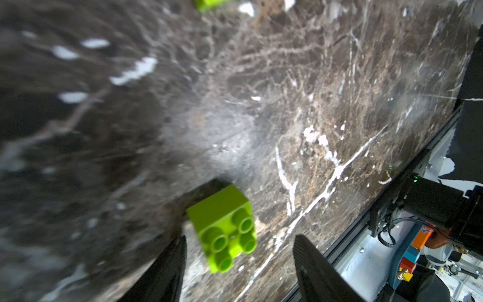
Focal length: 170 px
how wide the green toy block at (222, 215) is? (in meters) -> 0.029 meters
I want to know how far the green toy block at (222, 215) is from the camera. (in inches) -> 3.5 inches
